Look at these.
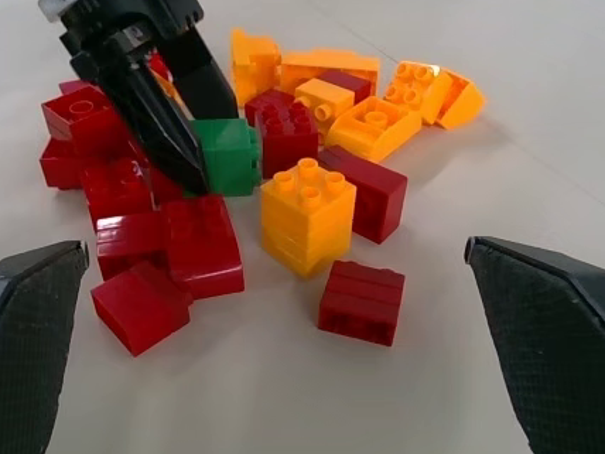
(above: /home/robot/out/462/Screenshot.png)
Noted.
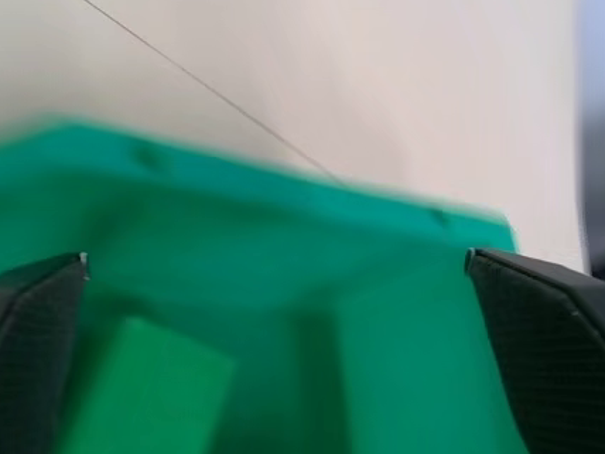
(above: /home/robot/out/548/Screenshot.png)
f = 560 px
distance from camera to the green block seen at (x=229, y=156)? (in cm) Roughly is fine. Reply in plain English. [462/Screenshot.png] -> Close to 28 cm.
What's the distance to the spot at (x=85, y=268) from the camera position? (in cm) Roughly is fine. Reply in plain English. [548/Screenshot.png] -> Looks like 10 cm.
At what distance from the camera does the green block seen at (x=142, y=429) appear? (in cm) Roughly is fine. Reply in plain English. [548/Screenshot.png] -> The depth is 15 cm.
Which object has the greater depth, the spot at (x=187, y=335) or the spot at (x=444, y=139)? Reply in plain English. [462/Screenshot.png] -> I'd go with the spot at (x=444, y=139).
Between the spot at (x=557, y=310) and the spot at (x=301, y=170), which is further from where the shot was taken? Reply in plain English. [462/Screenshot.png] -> The spot at (x=301, y=170) is deeper.
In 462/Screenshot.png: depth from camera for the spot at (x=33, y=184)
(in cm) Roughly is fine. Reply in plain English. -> Approximately 30 cm.
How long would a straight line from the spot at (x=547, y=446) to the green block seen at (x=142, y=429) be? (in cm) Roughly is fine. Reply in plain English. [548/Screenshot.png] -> I get 11 cm.
